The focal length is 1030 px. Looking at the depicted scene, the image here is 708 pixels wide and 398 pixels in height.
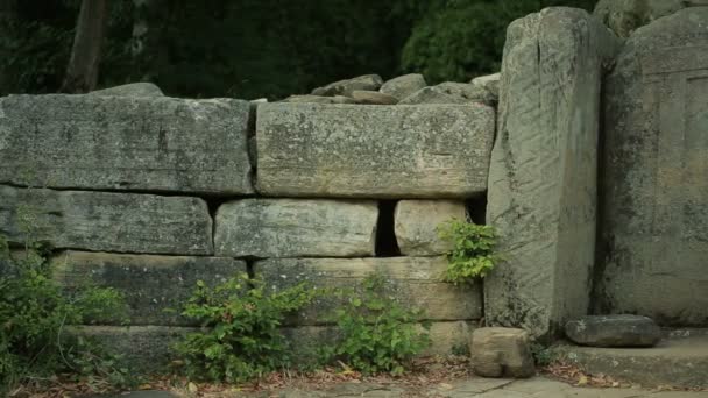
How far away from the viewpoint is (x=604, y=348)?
7207mm

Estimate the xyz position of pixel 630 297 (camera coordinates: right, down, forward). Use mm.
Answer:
(2075, 738, 7750)

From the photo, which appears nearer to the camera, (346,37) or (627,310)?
(627,310)

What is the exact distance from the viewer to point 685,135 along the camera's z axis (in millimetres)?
7578

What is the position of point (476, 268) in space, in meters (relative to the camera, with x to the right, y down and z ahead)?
(0.87, 0.49, 7.30)

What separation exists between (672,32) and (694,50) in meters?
0.22

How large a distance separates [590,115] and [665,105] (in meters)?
0.56

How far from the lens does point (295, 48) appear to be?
1359cm

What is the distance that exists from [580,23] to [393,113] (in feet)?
4.84

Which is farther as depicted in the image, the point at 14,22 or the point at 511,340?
the point at 14,22

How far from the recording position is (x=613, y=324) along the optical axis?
720 cm

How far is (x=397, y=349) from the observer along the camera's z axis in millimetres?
7109

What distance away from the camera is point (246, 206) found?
24.5ft

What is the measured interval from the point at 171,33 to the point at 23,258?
578 centimetres

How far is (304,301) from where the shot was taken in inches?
286

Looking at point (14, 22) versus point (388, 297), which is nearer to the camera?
point (388, 297)

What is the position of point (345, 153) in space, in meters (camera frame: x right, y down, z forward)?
(-0.06, -0.33, 7.47)

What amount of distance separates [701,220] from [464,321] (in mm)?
1887

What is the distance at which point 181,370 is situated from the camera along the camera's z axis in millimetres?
7184

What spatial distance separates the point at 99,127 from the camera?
7.37m

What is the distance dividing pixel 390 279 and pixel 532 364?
1195mm
